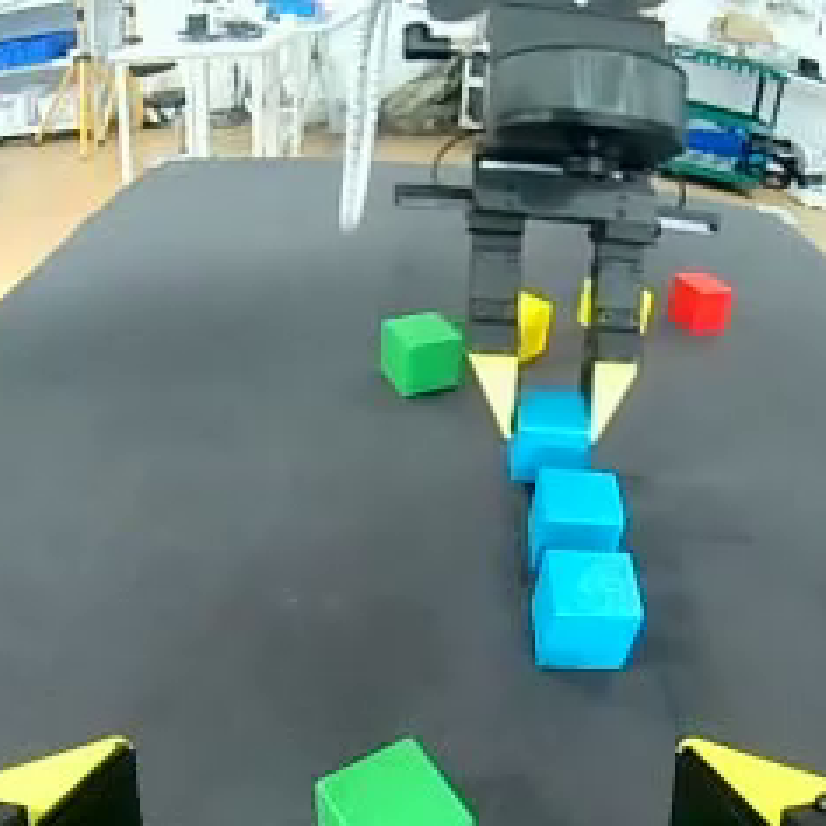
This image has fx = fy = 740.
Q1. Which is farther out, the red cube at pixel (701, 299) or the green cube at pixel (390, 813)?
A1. The red cube

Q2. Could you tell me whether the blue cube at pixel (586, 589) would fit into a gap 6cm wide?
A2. Yep

